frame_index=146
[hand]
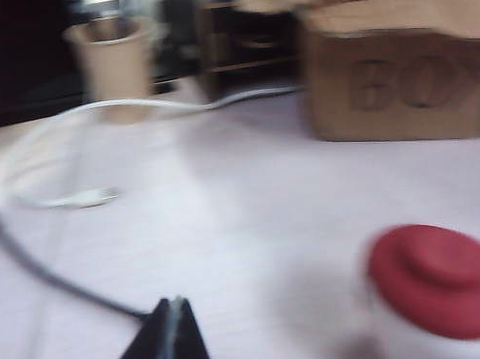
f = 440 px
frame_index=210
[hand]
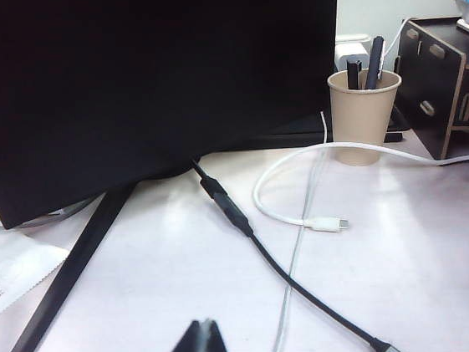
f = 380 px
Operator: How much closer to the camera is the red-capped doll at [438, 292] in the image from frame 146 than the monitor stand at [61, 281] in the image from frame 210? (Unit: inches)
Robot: 5.3 inches
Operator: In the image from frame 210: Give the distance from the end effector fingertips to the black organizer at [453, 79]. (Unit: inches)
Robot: 15.2 inches
